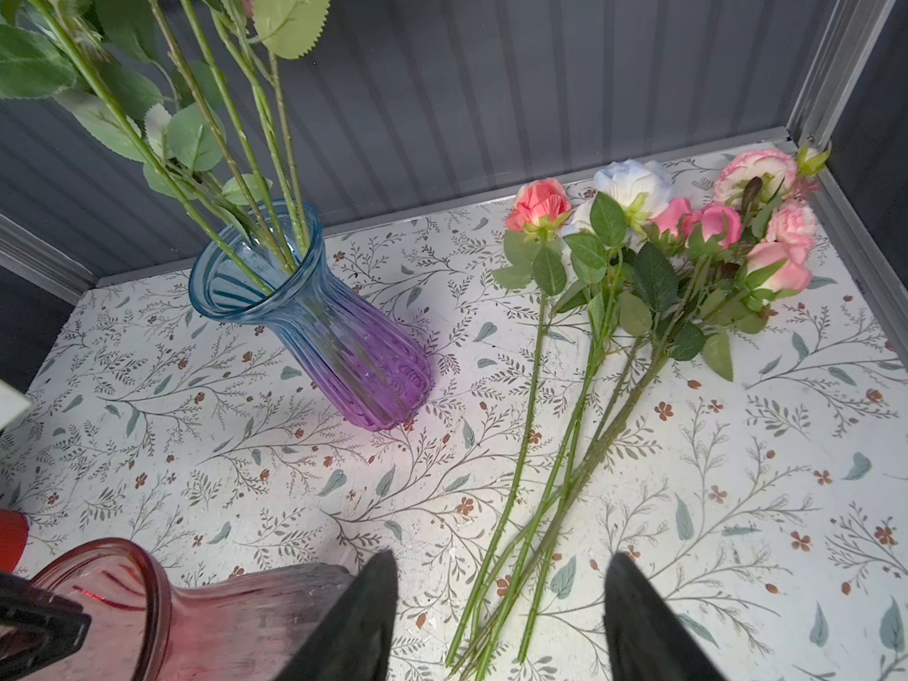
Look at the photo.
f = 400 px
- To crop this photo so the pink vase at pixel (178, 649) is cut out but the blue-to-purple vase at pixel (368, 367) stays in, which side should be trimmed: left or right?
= left
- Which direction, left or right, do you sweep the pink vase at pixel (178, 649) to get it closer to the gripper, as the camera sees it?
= right
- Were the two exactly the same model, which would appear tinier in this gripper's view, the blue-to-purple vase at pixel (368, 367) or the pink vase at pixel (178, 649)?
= the blue-to-purple vase
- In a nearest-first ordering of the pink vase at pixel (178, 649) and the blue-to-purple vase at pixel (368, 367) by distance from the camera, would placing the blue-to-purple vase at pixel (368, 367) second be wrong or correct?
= correct
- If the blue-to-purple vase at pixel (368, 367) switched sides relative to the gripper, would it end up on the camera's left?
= no
